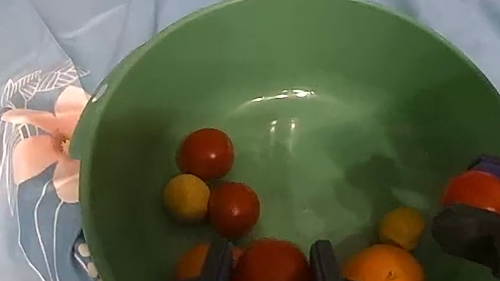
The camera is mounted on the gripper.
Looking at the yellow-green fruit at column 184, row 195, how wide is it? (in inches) 1.0 inches
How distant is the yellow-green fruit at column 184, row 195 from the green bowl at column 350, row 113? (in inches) 4.7 inches
